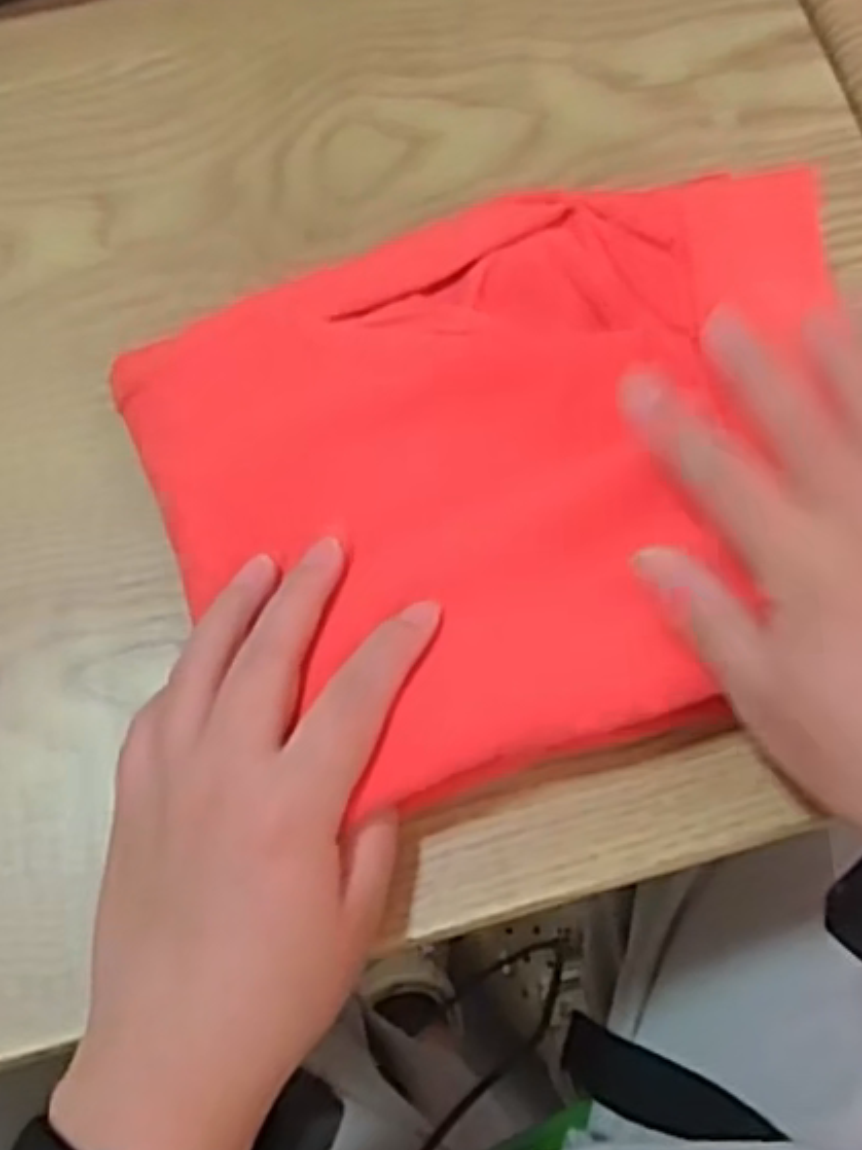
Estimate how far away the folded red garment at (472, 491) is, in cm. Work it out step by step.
Opposite edges: (167, 537), (836, 295)
Real size ≈ 21.8 cm
Size in pixels = √((836 − 167)² + (537 − 295)²) = 711 px
Focal length ≈ 1170 px
Distance from the camera = focal length × real size ÷ size in pixels = 1170 × 21.8 ÷ 711 = 35.9 cm
